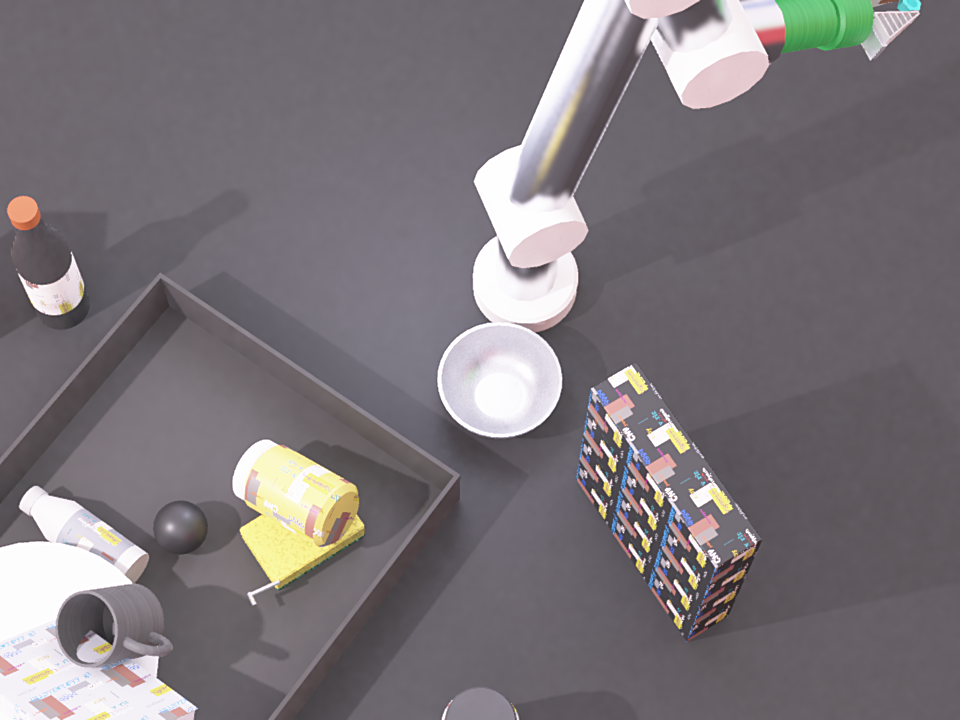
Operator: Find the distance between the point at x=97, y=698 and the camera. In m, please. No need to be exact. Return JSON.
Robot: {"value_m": 1.9}
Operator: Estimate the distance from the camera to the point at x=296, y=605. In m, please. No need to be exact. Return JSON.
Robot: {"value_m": 2.1}
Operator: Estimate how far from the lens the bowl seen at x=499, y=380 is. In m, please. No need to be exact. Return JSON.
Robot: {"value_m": 2.2}
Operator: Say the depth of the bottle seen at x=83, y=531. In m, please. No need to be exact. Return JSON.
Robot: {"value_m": 2.1}
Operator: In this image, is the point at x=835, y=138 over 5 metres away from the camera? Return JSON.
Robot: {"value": false}
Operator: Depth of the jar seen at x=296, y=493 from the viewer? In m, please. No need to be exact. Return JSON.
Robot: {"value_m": 2.1}
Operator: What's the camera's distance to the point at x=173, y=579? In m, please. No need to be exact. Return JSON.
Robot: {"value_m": 2.1}
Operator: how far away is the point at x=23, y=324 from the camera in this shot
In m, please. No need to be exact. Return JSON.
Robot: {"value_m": 2.2}
